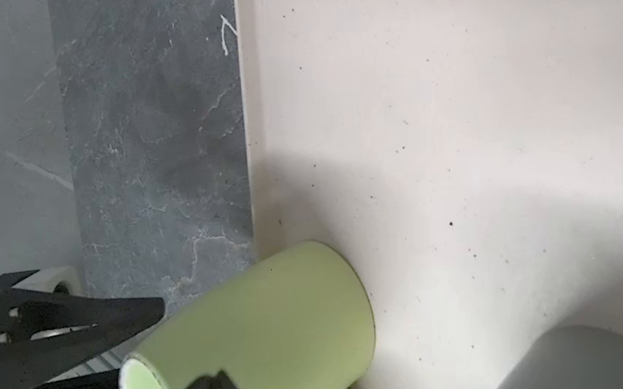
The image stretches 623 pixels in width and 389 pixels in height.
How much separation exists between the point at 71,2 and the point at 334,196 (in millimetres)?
395

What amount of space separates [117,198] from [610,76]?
0.48 metres

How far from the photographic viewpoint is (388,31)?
23.0cm

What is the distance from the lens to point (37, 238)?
71.5 centimetres

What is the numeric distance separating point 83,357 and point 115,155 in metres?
0.30

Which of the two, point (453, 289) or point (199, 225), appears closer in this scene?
point (453, 289)

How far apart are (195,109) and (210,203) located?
0.07 meters

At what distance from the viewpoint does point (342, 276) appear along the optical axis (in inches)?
11.24

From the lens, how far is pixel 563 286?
0.622 ft

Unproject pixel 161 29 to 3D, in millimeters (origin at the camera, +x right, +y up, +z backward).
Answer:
(-113, 124, -410)

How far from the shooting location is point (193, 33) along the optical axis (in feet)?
1.23

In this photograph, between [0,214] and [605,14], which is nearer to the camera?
[605,14]

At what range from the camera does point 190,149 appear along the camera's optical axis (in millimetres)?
414

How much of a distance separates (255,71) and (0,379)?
17.8 centimetres

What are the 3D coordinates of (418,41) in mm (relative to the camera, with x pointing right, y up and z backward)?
(49, 66, -217)

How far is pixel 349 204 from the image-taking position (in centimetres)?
28.1

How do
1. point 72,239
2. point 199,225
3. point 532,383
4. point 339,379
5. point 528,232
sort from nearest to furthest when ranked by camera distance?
point 532,383
point 528,232
point 339,379
point 199,225
point 72,239

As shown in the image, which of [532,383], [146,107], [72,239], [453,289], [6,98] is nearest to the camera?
[532,383]

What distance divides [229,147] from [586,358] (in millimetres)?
267

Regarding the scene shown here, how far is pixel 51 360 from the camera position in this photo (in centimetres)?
25.7

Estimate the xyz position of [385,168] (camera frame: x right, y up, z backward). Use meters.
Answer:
(0.039, 0.013, -0.253)

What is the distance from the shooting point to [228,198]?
0.39 m

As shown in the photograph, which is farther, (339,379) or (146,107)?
(146,107)
